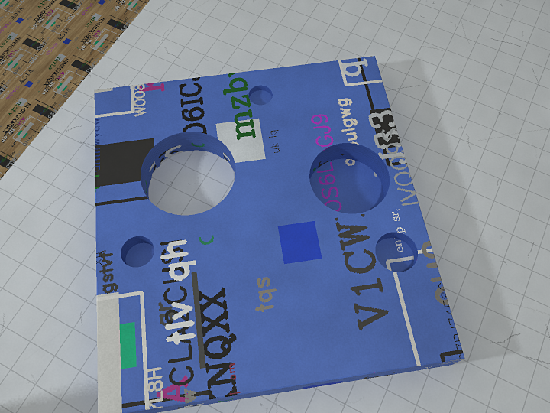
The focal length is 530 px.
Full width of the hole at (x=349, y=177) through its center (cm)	4.4
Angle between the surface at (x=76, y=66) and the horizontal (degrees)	0
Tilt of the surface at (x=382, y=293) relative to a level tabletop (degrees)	0
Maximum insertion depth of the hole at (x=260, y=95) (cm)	0.5
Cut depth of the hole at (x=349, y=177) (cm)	1.8
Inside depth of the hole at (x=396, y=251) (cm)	0.8
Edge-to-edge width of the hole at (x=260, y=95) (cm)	1.4
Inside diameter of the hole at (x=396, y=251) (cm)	2.2
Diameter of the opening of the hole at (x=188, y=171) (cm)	5.3
